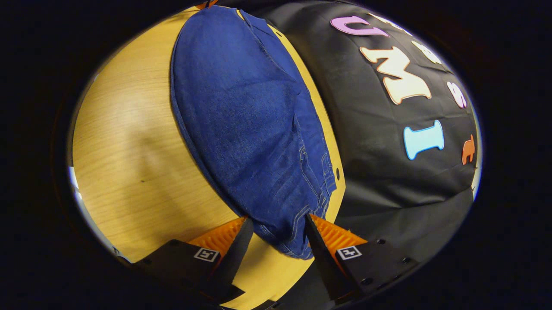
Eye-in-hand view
Give me the range from the camera to the point at (359, 157).
Answer: 0.590 m
How much larger is the depth of the point at (356, 229) than that of the point at (299, 212)?
Answer: 0.429 m
i need the depth for the point at (370, 118)
Answer: 0.480 m
Hey, which is nearer the camera, the point at (380, 97) or the point at (250, 199)?
Answer: the point at (250, 199)
distance camera the point at (179, 140)
Answer: 0.089 m
how far is the point at (370, 118) from the point at (299, 212) in real life
Answer: 0.563 m
Say how far the point at (179, 140) is from the point at (250, 199).
Answer: 0.091 m
Give the 3D distance separating the point at (359, 157) and the point at (380, 97).
Answer: 0.349 m
